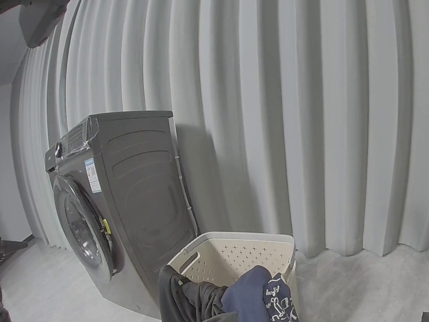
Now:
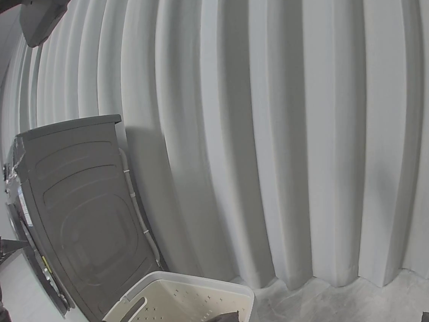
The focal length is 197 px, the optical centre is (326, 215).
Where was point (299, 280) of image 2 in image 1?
[315, 250]
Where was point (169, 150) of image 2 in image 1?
[215, 142]
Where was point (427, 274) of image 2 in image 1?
[420, 248]
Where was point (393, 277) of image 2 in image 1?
[391, 249]
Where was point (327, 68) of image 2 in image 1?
[341, 85]
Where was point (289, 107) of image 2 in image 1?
[312, 113]
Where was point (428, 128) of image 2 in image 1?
[416, 129]
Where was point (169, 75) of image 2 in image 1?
[215, 83]
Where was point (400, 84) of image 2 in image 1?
[394, 96]
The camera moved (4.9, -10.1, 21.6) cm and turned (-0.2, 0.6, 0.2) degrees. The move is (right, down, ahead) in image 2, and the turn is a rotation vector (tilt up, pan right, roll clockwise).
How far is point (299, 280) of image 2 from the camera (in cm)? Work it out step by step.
Match in image 1: (315, 250)
Lens distortion: small
Corrected for the turn = (315, 250) rotated by (0.2, -0.6, -0.2) degrees = (313, 249)
Disparity in y = 249 − 280 = -31 px
Pixels from centre = 249 − 215 = 34 px
Depth = (focal length × move down − pixels from centre × move ahead) ÷ disparity = (197 × (-10.1) − 34 × 21.6) ÷ (-31) = (-1989.7 − 734.4) ÷ (-31) = -2724.1 ÷ (-31) = 87.9 cm
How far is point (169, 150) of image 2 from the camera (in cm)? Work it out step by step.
Match in image 1: (215, 142)
Lens distortion: too large to triangulate
Estimated depth ≈ 58.0 cm
